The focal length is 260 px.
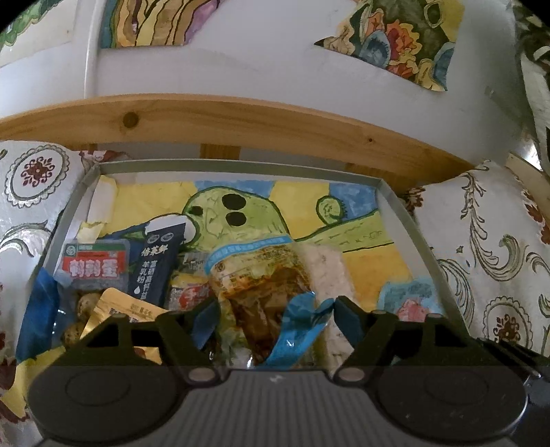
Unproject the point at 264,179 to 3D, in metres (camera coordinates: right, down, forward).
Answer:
(-0.015, -0.067, 0.284)

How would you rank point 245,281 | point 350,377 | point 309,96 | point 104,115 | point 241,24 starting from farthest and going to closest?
point 309,96 → point 241,24 → point 104,115 → point 245,281 → point 350,377

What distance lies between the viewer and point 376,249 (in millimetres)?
267

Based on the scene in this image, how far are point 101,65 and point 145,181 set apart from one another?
0.630ft

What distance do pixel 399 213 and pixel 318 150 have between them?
0.12m

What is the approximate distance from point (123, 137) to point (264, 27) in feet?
0.72

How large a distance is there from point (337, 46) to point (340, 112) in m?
0.10

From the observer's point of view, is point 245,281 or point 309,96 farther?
point 309,96

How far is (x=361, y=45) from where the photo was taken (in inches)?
10.44

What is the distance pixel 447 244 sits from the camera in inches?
9.46

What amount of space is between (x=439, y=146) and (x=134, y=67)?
504 millimetres

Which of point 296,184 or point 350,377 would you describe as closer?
point 350,377

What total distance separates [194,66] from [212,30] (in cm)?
5.4

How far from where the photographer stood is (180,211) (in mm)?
241

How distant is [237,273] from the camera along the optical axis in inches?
5.78

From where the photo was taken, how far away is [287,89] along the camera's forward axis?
297 mm

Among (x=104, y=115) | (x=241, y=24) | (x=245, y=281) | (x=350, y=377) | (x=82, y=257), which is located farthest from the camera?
(x=241, y=24)

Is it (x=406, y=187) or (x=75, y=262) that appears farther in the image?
(x=406, y=187)

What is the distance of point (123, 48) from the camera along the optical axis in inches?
8.41

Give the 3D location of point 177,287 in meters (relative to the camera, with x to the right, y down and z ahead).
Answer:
(-0.075, 0.036, 0.177)

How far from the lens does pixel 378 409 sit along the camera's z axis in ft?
0.15

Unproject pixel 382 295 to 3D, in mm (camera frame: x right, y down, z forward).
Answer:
(96, 52, 215)

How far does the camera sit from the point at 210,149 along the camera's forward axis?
268mm
